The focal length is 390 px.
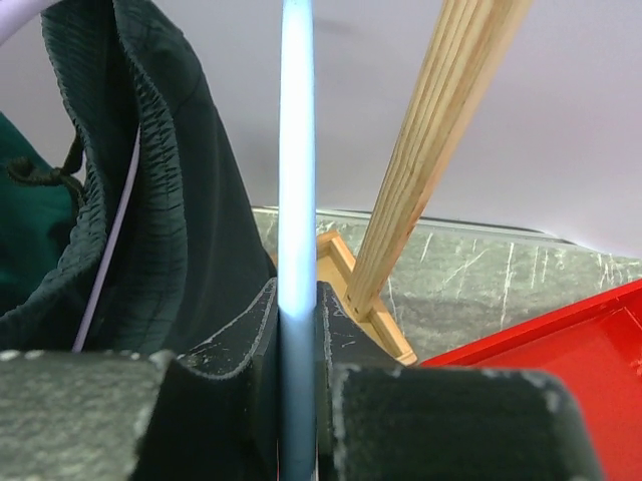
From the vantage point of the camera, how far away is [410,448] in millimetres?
29

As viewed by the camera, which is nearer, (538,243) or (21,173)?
(21,173)

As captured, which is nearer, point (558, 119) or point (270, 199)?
point (558, 119)

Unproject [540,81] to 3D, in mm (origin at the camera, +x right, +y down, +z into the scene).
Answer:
(264, -193, 465)

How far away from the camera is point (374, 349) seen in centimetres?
8.4

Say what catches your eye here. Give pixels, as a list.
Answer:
- light blue hanger (298,180)

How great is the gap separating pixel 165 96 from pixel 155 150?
36mm

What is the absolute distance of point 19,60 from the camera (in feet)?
1.59

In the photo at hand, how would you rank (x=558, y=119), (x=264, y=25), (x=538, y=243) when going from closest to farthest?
(x=264, y=25)
(x=558, y=119)
(x=538, y=243)

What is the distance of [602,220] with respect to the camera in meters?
0.67

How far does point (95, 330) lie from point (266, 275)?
0.29m

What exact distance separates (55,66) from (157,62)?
0.198 feet

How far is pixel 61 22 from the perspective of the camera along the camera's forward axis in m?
0.21

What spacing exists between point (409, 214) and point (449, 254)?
0.35 metres

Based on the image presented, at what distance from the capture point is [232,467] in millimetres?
66

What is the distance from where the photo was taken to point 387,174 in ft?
1.22

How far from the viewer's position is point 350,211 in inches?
28.36

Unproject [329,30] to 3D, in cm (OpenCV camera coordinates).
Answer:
(1.1, -23.9, 43.8)
